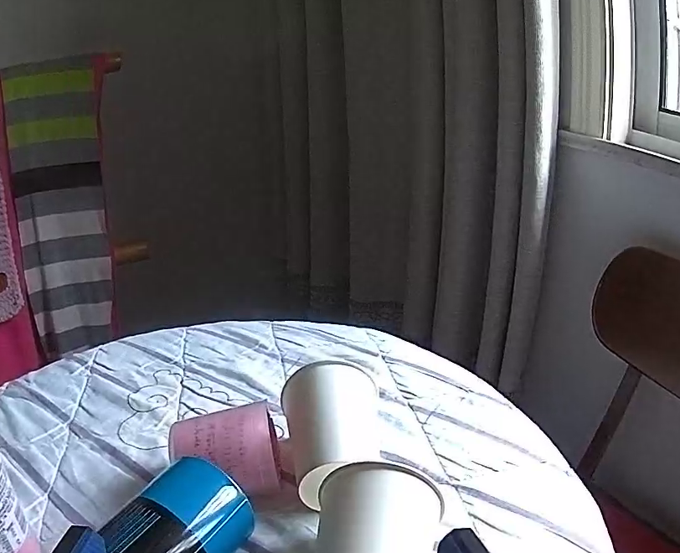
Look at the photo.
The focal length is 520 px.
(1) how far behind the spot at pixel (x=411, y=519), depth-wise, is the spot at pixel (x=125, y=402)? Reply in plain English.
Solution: That's about 18.5 cm.
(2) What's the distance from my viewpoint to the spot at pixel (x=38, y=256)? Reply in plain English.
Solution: 98.0 cm.
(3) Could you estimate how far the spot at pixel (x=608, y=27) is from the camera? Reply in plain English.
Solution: 71.4 cm.
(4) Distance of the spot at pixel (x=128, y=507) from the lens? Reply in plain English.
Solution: Close to 23.4 cm.
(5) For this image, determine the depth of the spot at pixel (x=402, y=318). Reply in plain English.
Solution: The camera is 110.9 cm from the spot at pixel (x=402, y=318).
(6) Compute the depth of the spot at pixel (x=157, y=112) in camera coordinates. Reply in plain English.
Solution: It's roughly 135.7 cm from the lens.
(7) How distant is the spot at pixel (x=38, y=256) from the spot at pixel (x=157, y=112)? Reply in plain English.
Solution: Somewhere around 58.0 cm.
